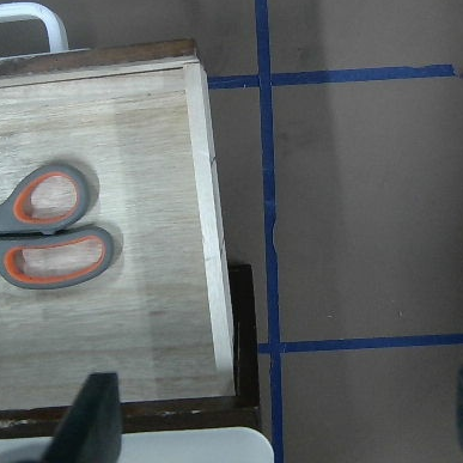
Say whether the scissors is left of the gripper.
yes

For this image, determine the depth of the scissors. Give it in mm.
357 mm

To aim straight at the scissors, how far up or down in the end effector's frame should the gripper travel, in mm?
up: 1 mm

